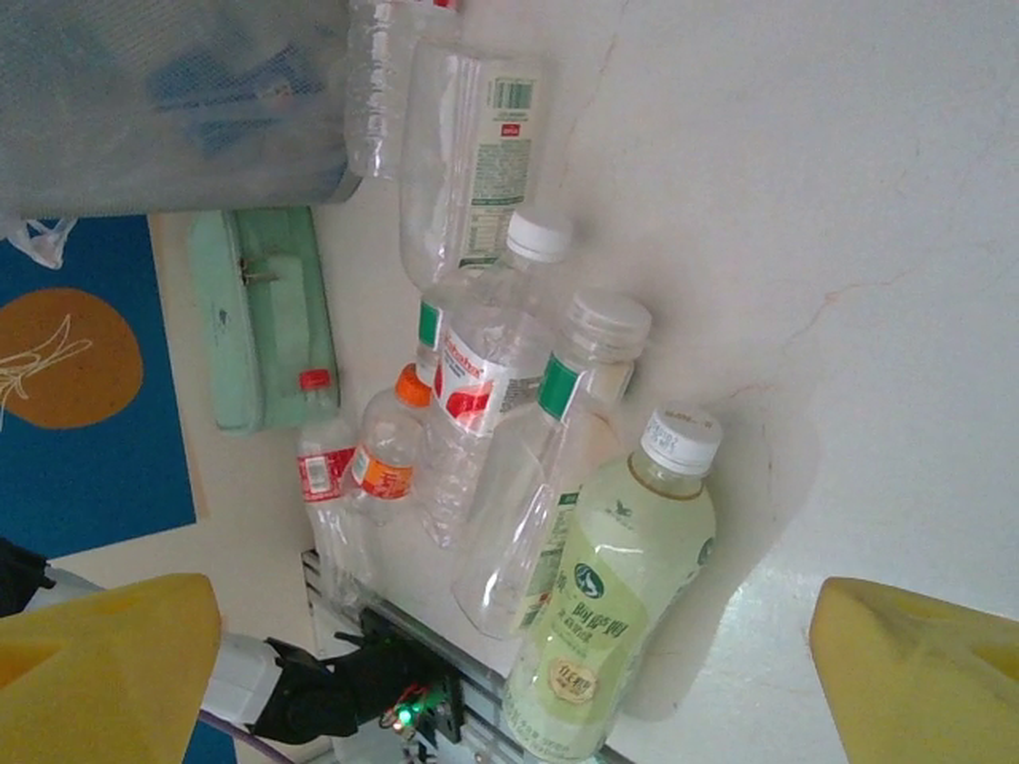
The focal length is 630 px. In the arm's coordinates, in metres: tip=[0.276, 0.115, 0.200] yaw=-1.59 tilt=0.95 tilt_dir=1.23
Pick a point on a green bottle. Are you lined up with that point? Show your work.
Green bottle: pixel (642, 532)
Going straight down, the gripper lands at: (972, 413)
Gap right in the image ≈ -0.092 m
Gap up in the image ≈ -0.063 m
Image right, in the arm's axes = (cos(yaw), sin(yaw)) = (cos(-1.59), sin(-1.59)) = (-0.019, -1.000)
Image up, in the arm's axes = (-sin(yaw), cos(yaw)) = (1.000, -0.019)
Move = gap right × image right + gap up × image up = -0.092 × (-0.019, -1.000) + (-0.063) × (1.000, -0.019) = (-0.061, 0.093) m
Target = tip + move = (0.276, 0.115) + (-0.061, 0.093) = (0.215, 0.208) m
Length of the move = √((-0.061)² + 0.093²) = 0.111 m
Lined up (within 0.02 m)? 0.111 ≥ 0.02, so no
